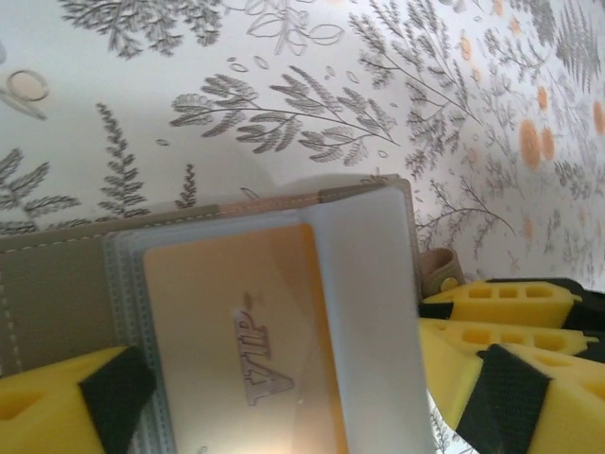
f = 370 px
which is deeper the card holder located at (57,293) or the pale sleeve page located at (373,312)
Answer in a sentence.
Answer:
That would be the pale sleeve page.
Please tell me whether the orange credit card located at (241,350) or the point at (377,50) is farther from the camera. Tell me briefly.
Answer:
the point at (377,50)
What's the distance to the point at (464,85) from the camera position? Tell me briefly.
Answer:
22.6 centimetres or so.
